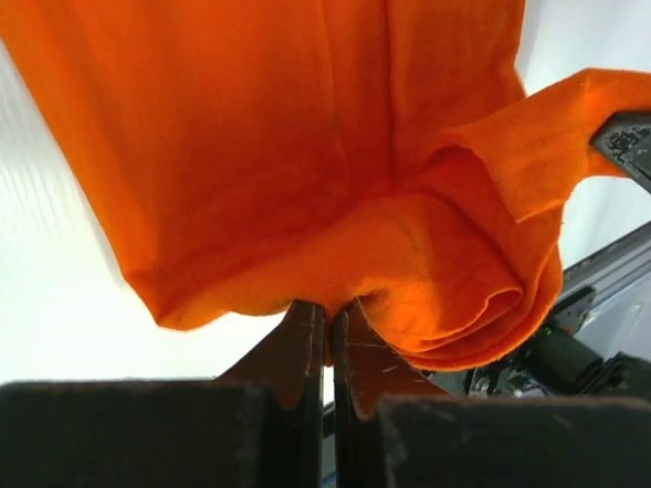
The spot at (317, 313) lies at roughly 118 millimetres from the camera.
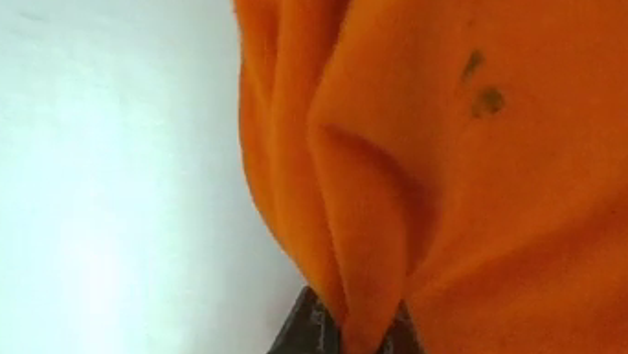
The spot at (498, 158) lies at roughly 146 millimetres from the camera.
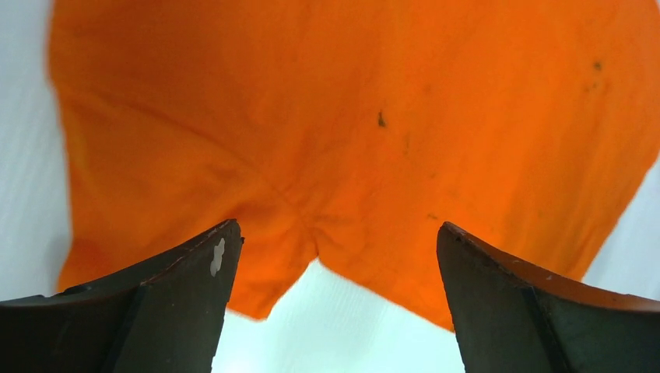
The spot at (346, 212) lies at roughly 262 millimetres from the camera.
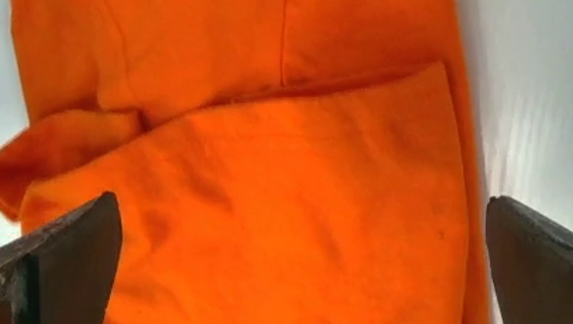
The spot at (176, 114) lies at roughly 264 millimetres from the camera.
